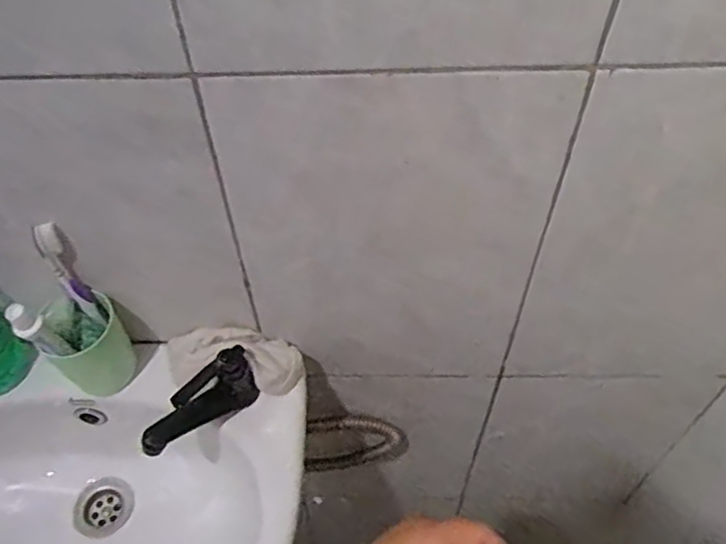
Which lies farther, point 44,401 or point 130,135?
point 44,401

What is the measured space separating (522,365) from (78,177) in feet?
1.54

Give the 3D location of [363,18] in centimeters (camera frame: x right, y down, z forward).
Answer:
(0.0, -14.5, 36.2)

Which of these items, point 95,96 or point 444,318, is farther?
point 444,318

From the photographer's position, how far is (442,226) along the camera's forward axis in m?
0.52

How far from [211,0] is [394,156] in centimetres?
16.4

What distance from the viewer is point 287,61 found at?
0.39 metres

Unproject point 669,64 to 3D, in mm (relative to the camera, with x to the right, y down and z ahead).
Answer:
(184, -126, 390)

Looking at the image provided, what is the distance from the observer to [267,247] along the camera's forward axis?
0.54 m

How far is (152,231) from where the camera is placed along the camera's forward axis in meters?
0.55

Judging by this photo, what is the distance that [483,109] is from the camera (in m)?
0.42

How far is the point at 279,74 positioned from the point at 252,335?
1.020 ft

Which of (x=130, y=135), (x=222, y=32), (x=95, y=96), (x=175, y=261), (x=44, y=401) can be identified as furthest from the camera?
(x=44, y=401)

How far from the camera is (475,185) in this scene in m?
0.48

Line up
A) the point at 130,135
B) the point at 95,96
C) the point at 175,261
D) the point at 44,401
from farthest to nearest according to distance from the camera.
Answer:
the point at 44,401
the point at 175,261
the point at 130,135
the point at 95,96

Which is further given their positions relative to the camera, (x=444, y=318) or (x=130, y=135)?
(x=444, y=318)

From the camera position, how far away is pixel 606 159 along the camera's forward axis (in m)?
0.46

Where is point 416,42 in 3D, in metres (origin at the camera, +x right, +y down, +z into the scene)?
(0.031, -0.135, 0.374)

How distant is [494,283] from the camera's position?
57.8cm

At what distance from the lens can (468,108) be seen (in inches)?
16.53

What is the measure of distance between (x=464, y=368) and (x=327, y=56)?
414 millimetres

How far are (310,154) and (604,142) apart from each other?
0.20 m

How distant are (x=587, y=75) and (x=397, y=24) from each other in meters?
0.12
